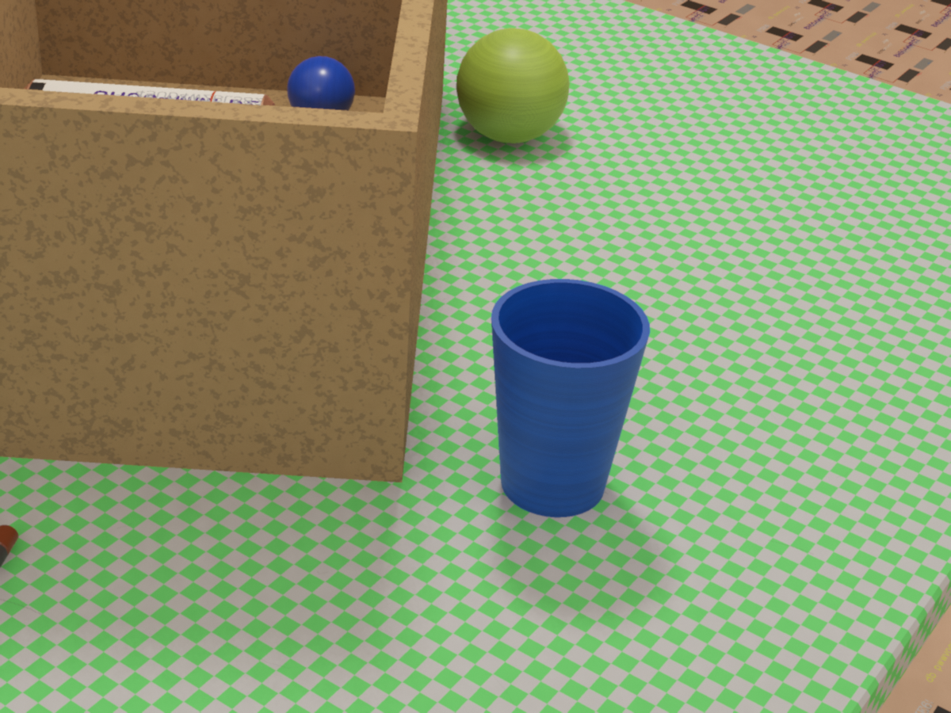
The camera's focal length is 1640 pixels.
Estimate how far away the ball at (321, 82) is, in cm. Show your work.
True size: about 3.8 cm
Endpoints: (288, 80), (354, 84)
Size in the image = sqrt((354 - 288)^2 + (84 - 80)^2) = 66 px
Depth = focal length * true size / size in the image = 1640 * 3.8 / 66 = 94.4 cm
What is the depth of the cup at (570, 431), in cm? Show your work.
True size: about 10.1 cm
Endpoints: (570, 279), (570, 516)
Size in the image = 516 - 279 = 237 px
Depth = focal length * true size / size in the image = 1640 * 10.1 / 237 = 69.9 cm
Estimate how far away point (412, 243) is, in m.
0.644
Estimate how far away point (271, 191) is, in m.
0.629
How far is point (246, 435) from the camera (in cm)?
69.8
